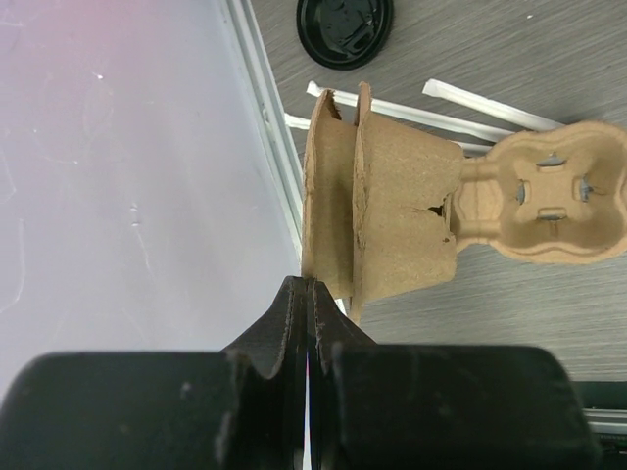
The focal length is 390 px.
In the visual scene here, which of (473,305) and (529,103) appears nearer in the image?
(529,103)

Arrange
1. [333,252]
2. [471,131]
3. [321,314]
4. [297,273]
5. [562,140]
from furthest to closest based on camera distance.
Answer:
[297,273], [471,131], [562,140], [333,252], [321,314]

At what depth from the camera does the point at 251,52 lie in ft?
1.491

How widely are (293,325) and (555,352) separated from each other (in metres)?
0.350

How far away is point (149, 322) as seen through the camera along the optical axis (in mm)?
323

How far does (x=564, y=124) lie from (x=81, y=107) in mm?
390

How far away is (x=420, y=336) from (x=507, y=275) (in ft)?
0.367

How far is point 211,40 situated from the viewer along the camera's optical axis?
45.3cm

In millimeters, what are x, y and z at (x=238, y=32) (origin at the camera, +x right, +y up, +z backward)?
(-92, 249, -465)

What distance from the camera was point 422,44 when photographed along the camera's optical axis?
344 millimetres

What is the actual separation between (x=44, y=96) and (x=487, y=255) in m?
0.391

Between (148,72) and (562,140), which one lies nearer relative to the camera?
(562,140)

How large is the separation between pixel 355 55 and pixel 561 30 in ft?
0.550

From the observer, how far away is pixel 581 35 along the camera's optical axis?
289 millimetres

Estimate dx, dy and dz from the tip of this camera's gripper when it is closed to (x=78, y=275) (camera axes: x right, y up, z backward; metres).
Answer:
(-0.172, -0.010, -0.134)

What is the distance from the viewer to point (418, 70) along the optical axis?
0.351m

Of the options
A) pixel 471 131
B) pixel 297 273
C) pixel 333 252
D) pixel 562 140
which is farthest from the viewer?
pixel 297 273

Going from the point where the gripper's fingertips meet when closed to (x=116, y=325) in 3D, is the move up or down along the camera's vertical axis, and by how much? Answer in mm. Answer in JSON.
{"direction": "down", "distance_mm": 51}

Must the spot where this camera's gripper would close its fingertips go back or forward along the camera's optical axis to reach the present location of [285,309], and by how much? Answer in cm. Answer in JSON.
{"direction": "back", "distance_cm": 4.5}

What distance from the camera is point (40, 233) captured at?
268 mm

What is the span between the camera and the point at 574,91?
299mm

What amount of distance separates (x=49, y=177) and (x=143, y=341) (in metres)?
0.145

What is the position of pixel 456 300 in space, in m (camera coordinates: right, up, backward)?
(0.141, -0.063, -0.382)

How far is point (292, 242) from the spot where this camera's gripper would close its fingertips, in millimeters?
364

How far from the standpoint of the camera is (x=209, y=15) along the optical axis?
45.7 cm

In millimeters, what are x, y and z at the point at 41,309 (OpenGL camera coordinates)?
(-186, -50, -259)

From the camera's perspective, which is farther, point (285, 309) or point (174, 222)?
point (174, 222)
